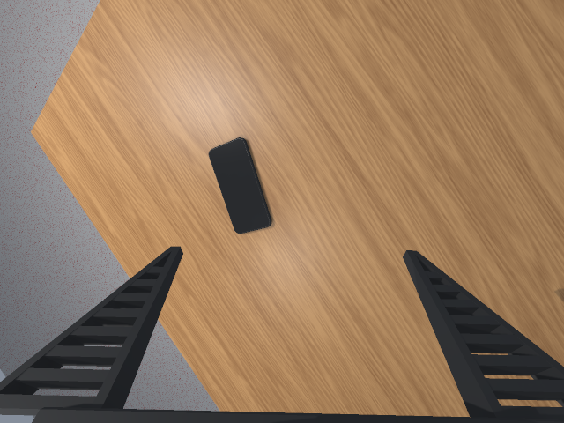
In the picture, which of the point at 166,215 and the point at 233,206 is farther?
the point at 166,215

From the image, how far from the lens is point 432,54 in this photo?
10.85 inches

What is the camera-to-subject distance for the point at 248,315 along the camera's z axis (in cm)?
45.9

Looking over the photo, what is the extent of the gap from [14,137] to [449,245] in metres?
2.637

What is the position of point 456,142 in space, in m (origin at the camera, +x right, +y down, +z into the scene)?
(0.216, -0.085, 0.287)

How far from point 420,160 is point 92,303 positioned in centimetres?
242.7

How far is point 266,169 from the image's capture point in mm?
377

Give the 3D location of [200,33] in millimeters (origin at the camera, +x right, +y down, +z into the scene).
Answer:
(-126, -276, 360)

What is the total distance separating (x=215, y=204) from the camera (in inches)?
16.71

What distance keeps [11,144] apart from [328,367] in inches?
101.85

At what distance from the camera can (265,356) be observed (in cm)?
46.9

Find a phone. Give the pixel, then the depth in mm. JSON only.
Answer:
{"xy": [240, 186], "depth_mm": 390}

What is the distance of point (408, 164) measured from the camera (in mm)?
310

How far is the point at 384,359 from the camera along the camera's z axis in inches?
15.18

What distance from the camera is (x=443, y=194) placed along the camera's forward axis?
30.5 cm

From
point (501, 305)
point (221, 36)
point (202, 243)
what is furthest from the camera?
point (202, 243)

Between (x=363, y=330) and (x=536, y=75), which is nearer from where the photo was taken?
(x=536, y=75)

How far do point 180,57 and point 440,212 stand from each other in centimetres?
45.9
